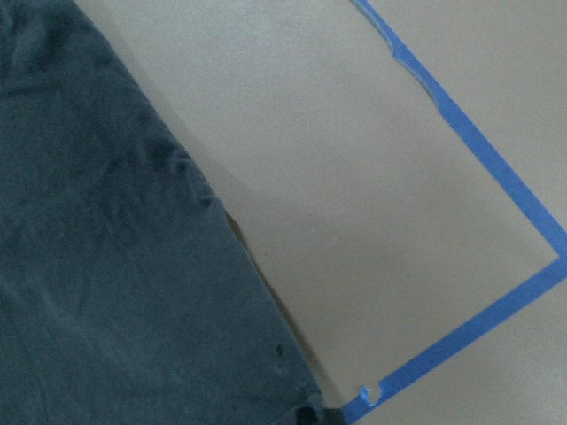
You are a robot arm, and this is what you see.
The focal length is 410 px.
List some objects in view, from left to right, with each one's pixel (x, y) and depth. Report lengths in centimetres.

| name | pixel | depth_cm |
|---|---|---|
| dark blue cloth | [128, 295] | 23.5 |
| blue tape | [511, 303] | 20.9 |

